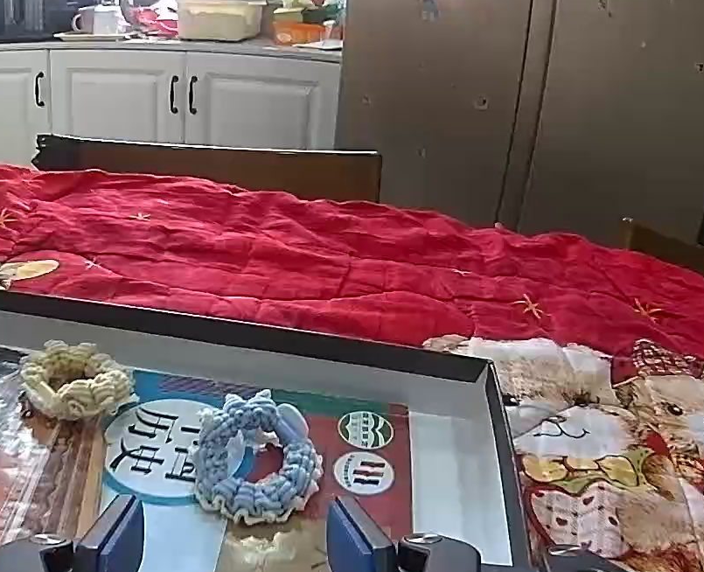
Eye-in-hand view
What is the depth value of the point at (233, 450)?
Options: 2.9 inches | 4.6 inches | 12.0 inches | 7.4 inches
12.0 inches
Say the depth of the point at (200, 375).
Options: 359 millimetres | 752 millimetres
359 millimetres
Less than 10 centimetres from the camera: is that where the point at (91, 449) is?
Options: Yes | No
No
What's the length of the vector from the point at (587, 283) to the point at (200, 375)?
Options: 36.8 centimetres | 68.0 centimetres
36.8 centimetres
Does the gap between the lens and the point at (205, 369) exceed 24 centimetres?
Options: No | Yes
Yes
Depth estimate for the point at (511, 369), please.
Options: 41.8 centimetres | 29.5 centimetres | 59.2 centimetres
41.8 centimetres
